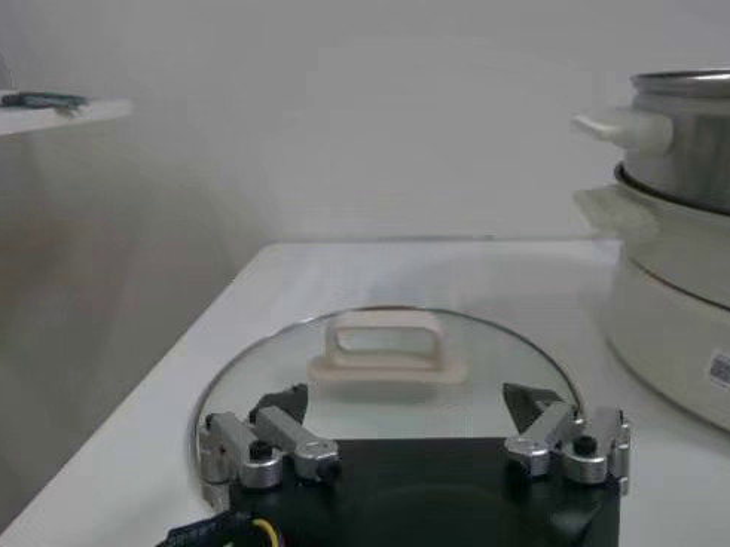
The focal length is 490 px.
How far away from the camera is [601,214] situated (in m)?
0.346

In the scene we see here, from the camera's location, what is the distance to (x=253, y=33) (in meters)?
0.619

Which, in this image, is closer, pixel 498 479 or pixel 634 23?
pixel 498 479

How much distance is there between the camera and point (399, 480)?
0.150 metres

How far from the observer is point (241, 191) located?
27.51 inches

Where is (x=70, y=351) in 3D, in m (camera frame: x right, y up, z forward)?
(-0.495, -0.131, 0.832)

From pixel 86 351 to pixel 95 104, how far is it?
0.465 metres

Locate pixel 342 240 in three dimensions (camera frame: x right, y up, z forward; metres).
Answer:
(-0.031, 0.048, 0.709)

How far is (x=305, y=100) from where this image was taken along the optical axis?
0.643 metres

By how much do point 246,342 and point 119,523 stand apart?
198 mm

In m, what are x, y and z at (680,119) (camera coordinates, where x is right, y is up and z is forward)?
(0.193, 0.094, 0.291)

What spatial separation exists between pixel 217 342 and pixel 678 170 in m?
0.397

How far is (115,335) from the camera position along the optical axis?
31.96 inches

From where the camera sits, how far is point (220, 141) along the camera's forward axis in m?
0.676

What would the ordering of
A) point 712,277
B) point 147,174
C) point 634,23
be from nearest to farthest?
point 712,277 → point 634,23 → point 147,174

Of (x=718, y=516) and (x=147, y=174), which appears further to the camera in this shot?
(x=147, y=174)

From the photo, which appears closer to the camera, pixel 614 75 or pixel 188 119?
pixel 614 75

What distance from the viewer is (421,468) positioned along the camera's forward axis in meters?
0.155

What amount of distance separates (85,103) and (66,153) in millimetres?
226

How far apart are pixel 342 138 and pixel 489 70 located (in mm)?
206

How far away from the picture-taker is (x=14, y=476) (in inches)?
37.69

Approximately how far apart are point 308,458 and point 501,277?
1.480ft

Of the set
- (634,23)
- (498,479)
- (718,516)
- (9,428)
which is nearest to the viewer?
(498,479)
